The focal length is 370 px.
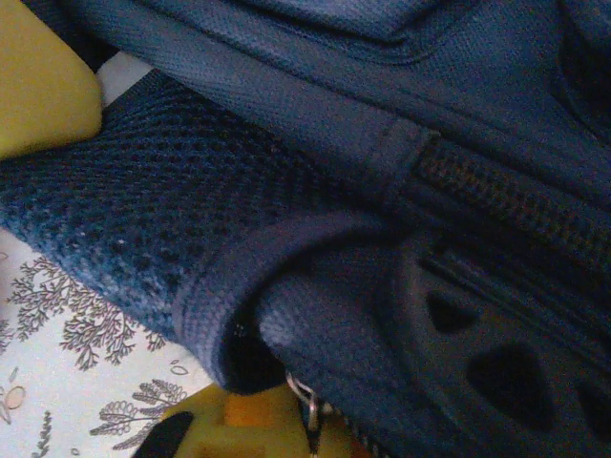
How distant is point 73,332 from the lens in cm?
13.6

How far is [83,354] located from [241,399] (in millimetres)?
90

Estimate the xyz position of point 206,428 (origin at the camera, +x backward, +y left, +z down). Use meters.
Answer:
(-0.059, 0.016, 0.032)

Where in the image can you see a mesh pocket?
(143, 219)

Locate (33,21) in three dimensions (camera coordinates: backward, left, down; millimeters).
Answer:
(-67, 50, -38)

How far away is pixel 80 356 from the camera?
0.131 metres

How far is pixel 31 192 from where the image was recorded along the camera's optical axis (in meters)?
0.065

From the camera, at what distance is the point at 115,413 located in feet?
0.390

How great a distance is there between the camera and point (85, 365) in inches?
5.08

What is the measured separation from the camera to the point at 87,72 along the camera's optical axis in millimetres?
80

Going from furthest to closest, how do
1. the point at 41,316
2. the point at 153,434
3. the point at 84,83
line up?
the point at 41,316 > the point at 84,83 > the point at 153,434

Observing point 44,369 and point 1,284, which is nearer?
point 44,369

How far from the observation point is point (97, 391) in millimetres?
124

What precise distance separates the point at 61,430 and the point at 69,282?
0.178ft

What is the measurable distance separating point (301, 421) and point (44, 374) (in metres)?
0.117

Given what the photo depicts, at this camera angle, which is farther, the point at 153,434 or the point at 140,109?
the point at 140,109

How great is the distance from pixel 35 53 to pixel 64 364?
109mm

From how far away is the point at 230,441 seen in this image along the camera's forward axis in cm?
5.9
